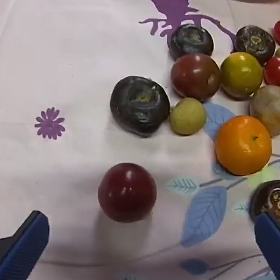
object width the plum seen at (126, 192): 3.8 centimetres
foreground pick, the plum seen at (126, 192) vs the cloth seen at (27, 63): the plum
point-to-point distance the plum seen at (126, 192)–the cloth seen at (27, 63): 16.0 centimetres
